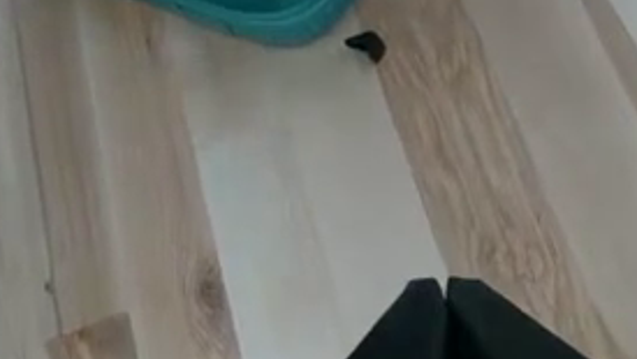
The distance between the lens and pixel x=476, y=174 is 29.4 cm.
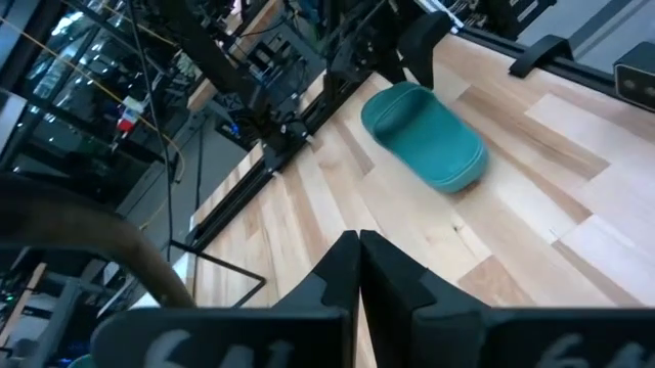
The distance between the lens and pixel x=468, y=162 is 37.5 cm.
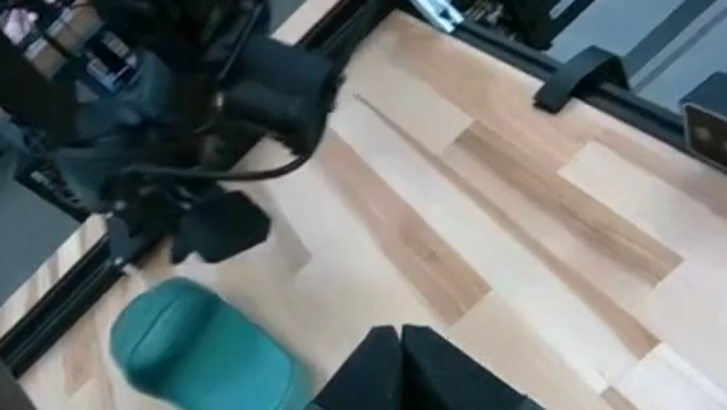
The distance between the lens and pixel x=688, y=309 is 32.4 cm.
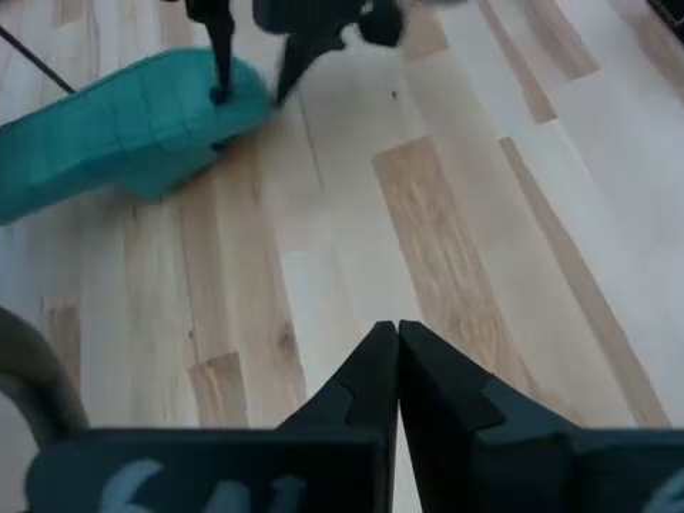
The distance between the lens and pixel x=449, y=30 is 38.1 cm.
